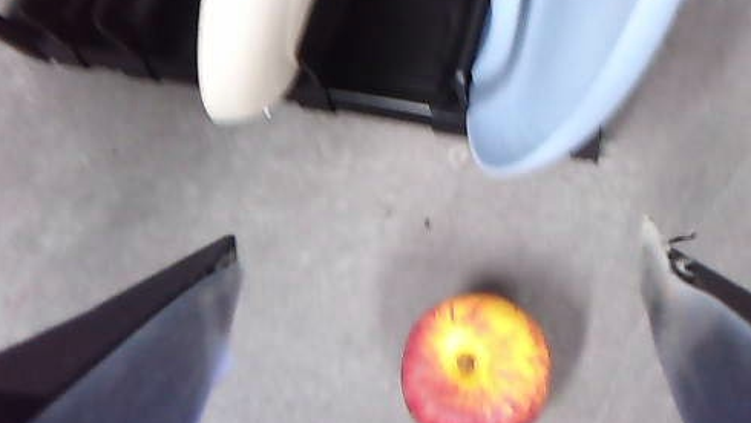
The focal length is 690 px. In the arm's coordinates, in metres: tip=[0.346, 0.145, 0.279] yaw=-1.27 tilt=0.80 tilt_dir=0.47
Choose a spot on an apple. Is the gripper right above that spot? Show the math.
Apple: at (475, 365)
Where the gripper would land: (514, 352)
Gap right in the image ≈ -0.018 m
Gap up in the image ≈ -0.005 m
Image right, in the arm's axes = (cos(yaw), sin(yaw)) = (cos(-1.27), sin(-1.27)) = (0.296, -0.955)
Image up, in the arm's axes = (-sin(yaw), cos(yaw)) = (0.955, 0.296)
Move = gap right × image right + gap up × image up = -0.018 × (0.296, -0.955) + (-0.005) × (0.955, 0.296) = (-0.010, 0.016) m
Goal = tip + move = (0.346, 0.145) + (-0.010, 0.016) = (0.336, 0.161) m
Length of the move = √((-0.010)² + 0.016²) = 0.019 m
Lined up (within 0.02 m)? 0.019 < 0.02, so yes
